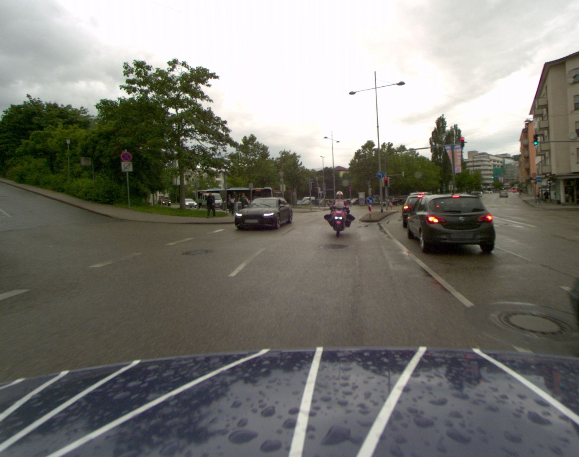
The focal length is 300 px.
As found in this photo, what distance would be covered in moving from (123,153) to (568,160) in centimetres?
4252

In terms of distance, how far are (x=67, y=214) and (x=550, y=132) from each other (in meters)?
50.3

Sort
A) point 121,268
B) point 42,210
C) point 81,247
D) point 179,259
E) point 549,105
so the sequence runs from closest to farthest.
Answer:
point 121,268, point 179,259, point 81,247, point 42,210, point 549,105

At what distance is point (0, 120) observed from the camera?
155 feet

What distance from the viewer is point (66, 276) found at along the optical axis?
277 inches

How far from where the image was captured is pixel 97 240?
12.0 metres

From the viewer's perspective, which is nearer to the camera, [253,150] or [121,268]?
[121,268]

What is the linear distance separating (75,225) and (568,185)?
46.7 m

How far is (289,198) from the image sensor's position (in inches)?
2495

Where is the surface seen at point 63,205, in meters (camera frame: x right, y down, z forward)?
(-14.75, -1.68, 21.85)

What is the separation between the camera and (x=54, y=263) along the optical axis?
328 inches

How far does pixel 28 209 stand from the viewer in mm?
19480

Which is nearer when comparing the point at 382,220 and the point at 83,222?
the point at 83,222

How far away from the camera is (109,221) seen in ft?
55.7

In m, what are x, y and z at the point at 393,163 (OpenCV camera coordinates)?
(23.92, -14.94, 66.13)

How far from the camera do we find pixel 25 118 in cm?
4478

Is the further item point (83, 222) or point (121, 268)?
point (83, 222)

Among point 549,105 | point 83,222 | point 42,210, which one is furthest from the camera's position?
point 549,105

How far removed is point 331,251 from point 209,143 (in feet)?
64.0

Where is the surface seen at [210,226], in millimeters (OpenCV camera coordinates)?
(-4014, -193, 16770)

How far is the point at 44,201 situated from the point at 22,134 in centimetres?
3240

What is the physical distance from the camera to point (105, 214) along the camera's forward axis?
1849cm

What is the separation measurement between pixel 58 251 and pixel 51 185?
86.9 ft
